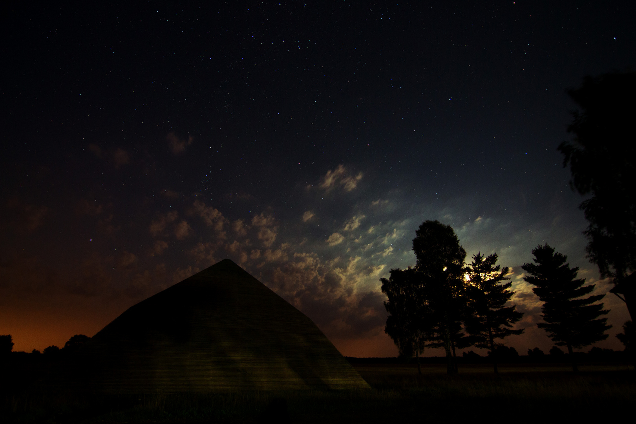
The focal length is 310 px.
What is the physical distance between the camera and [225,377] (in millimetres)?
16312

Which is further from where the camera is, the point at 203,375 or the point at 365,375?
the point at 365,375

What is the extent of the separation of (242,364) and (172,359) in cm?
361

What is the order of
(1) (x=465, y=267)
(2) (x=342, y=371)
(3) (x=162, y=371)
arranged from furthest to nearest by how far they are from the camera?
(1) (x=465, y=267) > (2) (x=342, y=371) > (3) (x=162, y=371)

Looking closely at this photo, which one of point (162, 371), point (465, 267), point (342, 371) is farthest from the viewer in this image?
point (465, 267)

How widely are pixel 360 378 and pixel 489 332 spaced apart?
64.2ft

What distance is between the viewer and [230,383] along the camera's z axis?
53.0ft

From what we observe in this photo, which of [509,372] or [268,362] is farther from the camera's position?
[509,372]

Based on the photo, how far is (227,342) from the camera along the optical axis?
17625 mm

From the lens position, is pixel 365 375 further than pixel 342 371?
Yes

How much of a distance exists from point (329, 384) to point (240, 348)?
216 inches

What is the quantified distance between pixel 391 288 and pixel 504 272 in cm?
1228

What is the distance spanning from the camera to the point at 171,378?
15.5m

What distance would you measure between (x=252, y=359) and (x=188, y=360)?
336 cm

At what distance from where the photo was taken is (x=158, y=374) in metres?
15.5

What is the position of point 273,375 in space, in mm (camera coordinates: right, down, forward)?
(-2467, 9032, 17219)

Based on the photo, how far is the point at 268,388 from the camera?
16.5 meters

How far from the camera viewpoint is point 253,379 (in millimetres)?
16688

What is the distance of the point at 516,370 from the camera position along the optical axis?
125 feet

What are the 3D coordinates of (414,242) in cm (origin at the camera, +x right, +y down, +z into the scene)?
(977, 312, 3153)

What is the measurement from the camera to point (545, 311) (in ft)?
105

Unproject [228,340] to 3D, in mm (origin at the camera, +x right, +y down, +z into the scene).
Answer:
(-5094, 7332, 17734)

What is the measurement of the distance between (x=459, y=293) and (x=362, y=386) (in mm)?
15602
